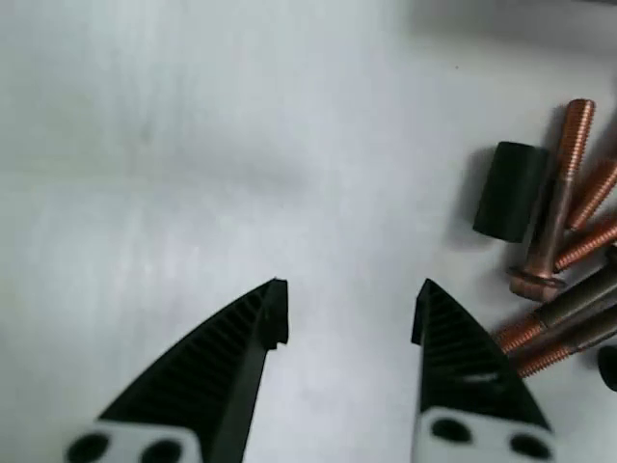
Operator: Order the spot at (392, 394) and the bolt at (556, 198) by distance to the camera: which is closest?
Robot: The bolt at (556, 198).
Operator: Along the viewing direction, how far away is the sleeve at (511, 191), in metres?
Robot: 0.159 metres.
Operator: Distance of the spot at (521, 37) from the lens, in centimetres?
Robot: 16.4 centimetres.
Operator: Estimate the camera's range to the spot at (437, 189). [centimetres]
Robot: 17.3 centimetres.
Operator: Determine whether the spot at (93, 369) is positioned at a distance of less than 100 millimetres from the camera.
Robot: No.
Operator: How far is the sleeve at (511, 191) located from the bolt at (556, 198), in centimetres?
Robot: 2.0 centimetres.
